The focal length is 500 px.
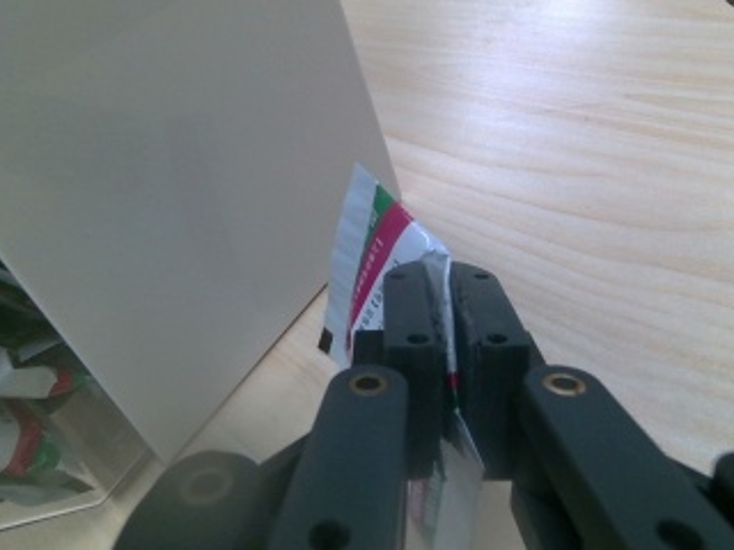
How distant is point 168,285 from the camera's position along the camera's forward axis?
5.25 inches

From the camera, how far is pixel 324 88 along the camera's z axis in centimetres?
14.8

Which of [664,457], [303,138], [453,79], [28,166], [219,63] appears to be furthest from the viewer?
[453,79]

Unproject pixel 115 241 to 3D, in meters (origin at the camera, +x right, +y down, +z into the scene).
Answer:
(-0.058, -0.008, 0.118)

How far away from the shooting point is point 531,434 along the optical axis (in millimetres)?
66

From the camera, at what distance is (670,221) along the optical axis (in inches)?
6.21

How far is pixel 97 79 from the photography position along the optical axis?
10.3 centimetres

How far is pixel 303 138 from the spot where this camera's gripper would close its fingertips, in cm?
6.8

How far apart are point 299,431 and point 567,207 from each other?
11.8 centimetres

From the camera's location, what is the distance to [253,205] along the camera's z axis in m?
0.145

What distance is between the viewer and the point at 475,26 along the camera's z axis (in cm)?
26.1

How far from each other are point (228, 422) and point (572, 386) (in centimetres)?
12.2

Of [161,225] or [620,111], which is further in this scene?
[620,111]

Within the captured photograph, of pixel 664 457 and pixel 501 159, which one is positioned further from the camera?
pixel 501 159

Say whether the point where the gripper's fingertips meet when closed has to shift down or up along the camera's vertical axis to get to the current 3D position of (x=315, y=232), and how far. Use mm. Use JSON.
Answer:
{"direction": "up", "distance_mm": 21}

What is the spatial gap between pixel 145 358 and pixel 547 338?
11.4 cm

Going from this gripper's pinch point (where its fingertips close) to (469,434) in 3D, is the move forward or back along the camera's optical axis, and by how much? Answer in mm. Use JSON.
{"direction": "back", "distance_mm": 31}

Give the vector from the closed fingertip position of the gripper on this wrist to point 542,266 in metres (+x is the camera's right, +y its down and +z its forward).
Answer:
(0.044, -0.009, 0.050)

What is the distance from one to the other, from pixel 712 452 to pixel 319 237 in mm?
127

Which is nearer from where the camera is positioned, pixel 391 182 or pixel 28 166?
pixel 28 166

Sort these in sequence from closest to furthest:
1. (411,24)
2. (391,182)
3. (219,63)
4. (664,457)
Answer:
1. (664,457)
2. (219,63)
3. (391,182)
4. (411,24)

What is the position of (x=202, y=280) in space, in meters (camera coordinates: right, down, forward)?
(-0.045, 0.002, 0.141)

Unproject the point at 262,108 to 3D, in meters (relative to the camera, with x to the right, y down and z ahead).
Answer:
(-0.028, -0.044, 0.135)

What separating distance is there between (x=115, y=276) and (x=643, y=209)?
0.161 m

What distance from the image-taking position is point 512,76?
227 millimetres

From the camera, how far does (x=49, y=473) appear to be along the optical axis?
13.7cm
